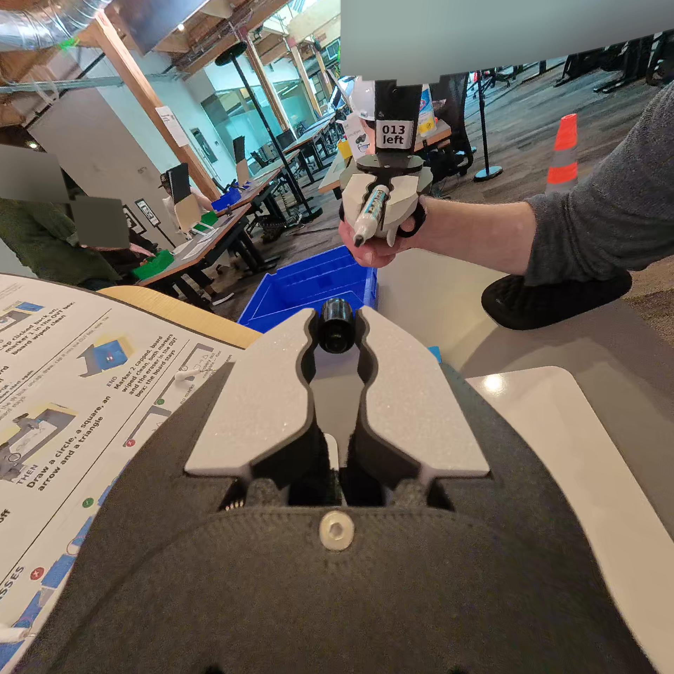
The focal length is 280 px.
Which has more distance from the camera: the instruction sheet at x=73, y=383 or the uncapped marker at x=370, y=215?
instruction sheet
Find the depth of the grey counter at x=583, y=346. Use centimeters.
37.3
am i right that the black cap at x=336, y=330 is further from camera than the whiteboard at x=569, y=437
no
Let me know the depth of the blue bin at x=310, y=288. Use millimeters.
773
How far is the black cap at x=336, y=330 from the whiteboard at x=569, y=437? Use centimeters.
33.4
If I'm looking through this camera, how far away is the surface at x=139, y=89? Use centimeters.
338.4
